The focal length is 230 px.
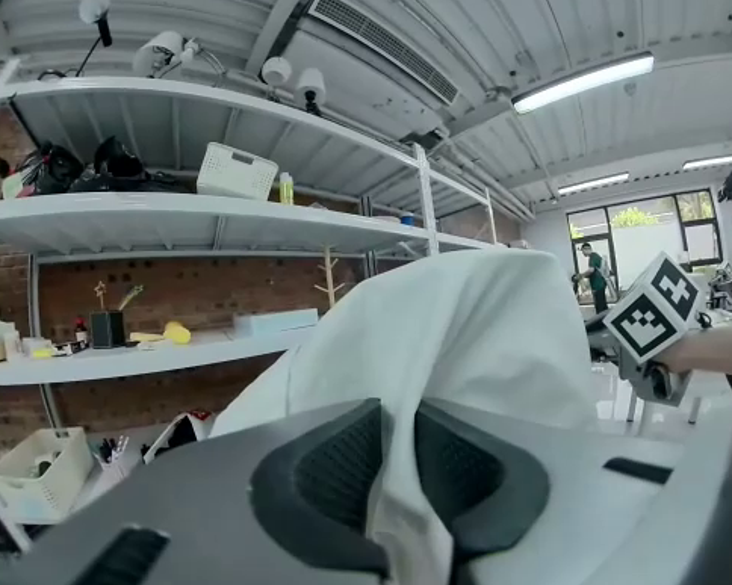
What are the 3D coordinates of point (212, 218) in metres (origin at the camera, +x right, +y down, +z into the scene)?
(-0.534, -0.252, 0.703)

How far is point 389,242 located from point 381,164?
0.455m

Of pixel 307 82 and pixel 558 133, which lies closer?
pixel 307 82

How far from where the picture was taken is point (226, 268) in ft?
3.764

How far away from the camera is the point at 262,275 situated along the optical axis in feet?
4.163

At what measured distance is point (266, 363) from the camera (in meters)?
1.251

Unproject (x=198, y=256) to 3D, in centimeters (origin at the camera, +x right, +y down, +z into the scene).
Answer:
(-87.0, -18.4, 105.8)

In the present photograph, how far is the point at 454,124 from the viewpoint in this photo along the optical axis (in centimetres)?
194.4

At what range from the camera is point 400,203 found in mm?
1847

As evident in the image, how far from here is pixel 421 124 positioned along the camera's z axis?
64.88 inches

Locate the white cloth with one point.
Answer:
[466, 343]

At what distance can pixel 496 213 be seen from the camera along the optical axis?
3.720 m

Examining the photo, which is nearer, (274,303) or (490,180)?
(274,303)

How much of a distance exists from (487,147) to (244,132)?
2883mm

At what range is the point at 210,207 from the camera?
1.883 feet

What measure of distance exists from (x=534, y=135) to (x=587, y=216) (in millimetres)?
3095

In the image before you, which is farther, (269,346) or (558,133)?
(558,133)

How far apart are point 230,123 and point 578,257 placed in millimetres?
5979
